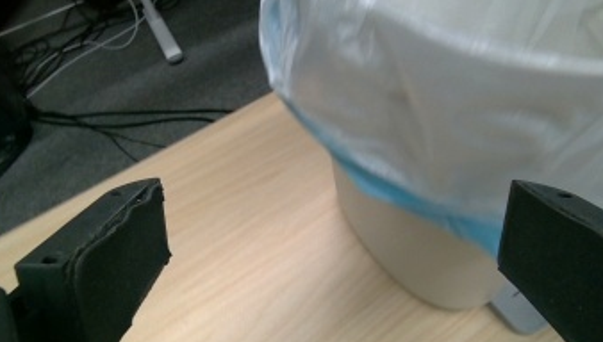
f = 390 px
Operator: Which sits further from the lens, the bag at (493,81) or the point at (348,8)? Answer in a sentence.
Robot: The point at (348,8), it's more distant.
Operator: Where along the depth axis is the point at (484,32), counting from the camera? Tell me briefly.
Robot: 28.0 centimeters, roughly.
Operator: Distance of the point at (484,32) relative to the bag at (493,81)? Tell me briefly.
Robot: Best guess: 18.6 centimeters.
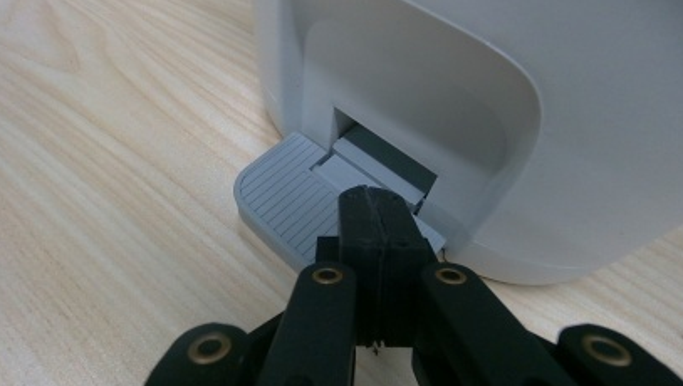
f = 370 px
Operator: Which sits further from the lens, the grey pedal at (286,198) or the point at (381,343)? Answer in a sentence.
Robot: The grey pedal at (286,198), it's more distant.
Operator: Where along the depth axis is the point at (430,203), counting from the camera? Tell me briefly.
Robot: 10.8 centimeters, roughly.
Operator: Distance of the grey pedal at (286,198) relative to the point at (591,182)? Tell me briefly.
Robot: Best guess: 8.3 centimeters.
